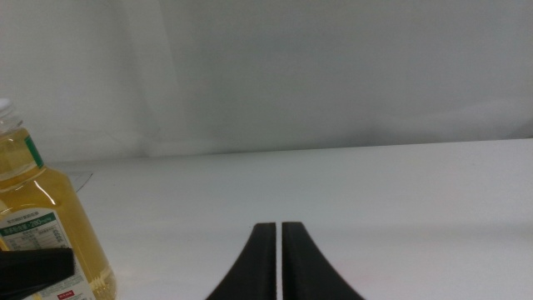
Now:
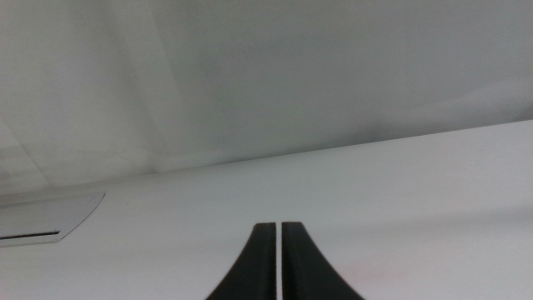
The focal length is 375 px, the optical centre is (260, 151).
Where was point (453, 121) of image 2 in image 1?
[448, 133]
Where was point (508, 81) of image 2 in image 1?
[506, 98]
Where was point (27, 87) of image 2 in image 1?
[22, 57]
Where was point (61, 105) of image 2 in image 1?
[55, 79]
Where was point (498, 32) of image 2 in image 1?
[501, 49]
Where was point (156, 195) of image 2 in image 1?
[144, 179]
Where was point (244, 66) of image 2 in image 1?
[247, 57]
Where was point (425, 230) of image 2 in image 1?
[414, 236]
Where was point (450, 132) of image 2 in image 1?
[444, 144]
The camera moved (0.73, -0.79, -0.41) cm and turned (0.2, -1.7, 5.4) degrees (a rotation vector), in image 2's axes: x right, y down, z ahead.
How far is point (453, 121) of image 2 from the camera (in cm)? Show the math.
Same point in image 1: (448, 133)
Lens distortion: small
Without the rotation = (448, 133) rotated by (-0.2, 1.7, -5.4) degrees = (460, 116)
Shift in x = 460 − 453 = 7 px, too small to triangulate
Depth ≈ 55.4 cm
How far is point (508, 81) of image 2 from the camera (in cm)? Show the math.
Same point in image 1: (506, 98)
Lens distortion: small
Without the rotation = (506, 98) rotated by (-0.2, 1.7, -5.4) degrees = (516, 74)
Shift in x = 516 − 508 = 8 px, too small to triangulate
Depth ≈ 51.5 cm
